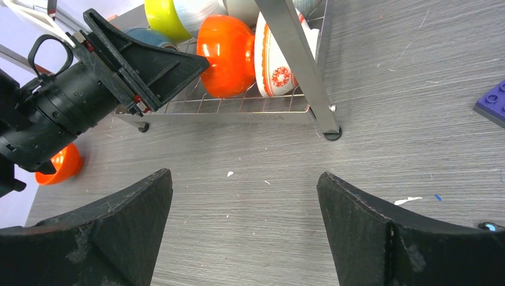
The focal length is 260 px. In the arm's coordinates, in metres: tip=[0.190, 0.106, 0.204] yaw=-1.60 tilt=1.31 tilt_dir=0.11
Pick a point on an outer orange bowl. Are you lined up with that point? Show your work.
Outer orange bowl: at (225, 43)
Spot straight below the gripper: (324, 218)
Offset right in the image ≈ -0.063 m
Offset up in the image ≈ 0.189 m
Image right, in the arm's axes = (cos(yaw), sin(yaw)) = (cos(-1.60), sin(-1.60)) = (-0.029, -1.000)
Image up, in the arm's axes = (-sin(yaw), cos(yaw)) = (1.000, -0.029)
Move = offset right × image right + offset up × image up = -0.063 × (-0.029, -1.000) + 0.189 × (1.000, -0.029) = (0.191, 0.058) m
New position = tip + move = (0.190, 0.106) + (0.191, 0.058) = (0.381, 0.164) m
Length of the move = √(0.191² + 0.058²) = 0.200 m
Lined up (within 0.02 m)? 0.200 ≥ 0.02, so no
